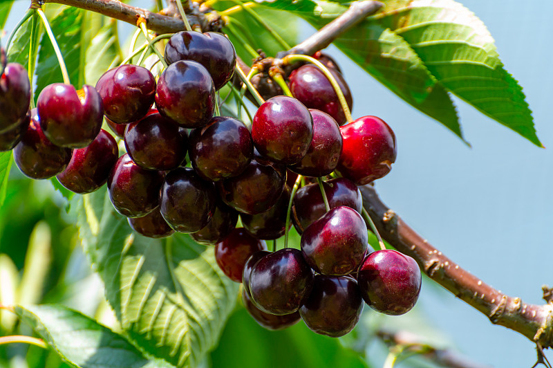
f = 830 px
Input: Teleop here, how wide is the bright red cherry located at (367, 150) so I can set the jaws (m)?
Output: Roughly 0.026 metres.
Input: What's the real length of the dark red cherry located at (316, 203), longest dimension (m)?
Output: Roughly 0.025 metres.
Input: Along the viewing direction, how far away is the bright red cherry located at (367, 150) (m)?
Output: Roughly 0.306 metres.
